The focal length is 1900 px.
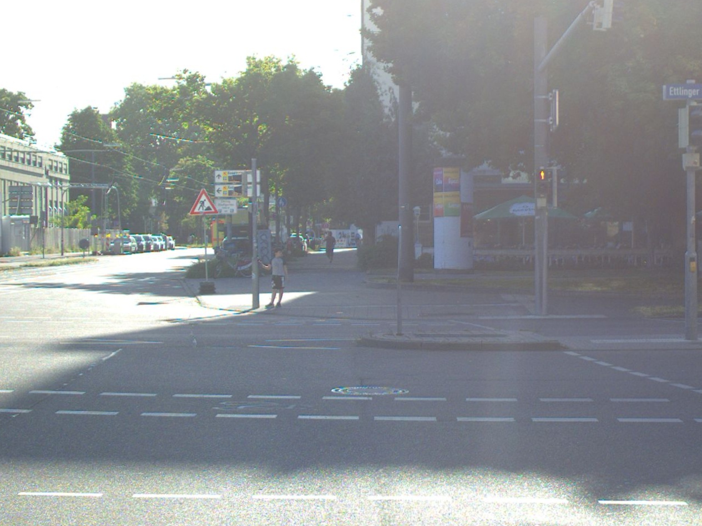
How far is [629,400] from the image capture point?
60.0 feet

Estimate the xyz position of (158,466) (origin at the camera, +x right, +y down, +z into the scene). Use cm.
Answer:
(-131, 138, 1299)

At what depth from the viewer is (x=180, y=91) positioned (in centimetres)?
7891

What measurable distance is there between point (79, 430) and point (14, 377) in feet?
16.5

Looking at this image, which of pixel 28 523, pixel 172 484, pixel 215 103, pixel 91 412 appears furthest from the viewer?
pixel 215 103

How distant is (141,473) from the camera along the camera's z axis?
1269cm

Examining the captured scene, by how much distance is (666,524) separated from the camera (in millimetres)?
10695

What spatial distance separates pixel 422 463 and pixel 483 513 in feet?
8.31

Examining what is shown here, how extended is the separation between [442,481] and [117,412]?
4.86 metres

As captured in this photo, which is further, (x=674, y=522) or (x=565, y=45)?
(x=565, y=45)

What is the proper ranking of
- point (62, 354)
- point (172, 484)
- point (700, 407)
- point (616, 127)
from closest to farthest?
point (172, 484), point (700, 407), point (62, 354), point (616, 127)

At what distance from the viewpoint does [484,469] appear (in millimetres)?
13008

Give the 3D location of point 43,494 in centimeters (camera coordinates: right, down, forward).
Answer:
(-185, 139, 1150)

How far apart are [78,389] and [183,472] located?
243 inches

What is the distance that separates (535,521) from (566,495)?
0.98 metres

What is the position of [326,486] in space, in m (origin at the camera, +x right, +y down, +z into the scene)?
(-0.16, 1.43, 12.21)

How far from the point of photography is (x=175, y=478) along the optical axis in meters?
12.4

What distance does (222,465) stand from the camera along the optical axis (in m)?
13.0

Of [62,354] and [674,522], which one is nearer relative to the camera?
[674,522]

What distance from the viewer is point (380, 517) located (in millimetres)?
10850

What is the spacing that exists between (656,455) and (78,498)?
4743 mm

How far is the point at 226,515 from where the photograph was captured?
10.7 m

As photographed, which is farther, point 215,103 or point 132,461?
point 215,103
